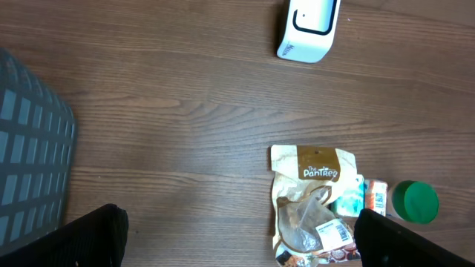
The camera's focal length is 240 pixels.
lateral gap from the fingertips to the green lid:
right by 28.0cm
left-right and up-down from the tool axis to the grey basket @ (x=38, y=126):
left by 21.3cm, then down by 3.2cm
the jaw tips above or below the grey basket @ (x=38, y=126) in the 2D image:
below
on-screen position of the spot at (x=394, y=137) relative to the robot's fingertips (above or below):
above
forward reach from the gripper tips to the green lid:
22.8cm
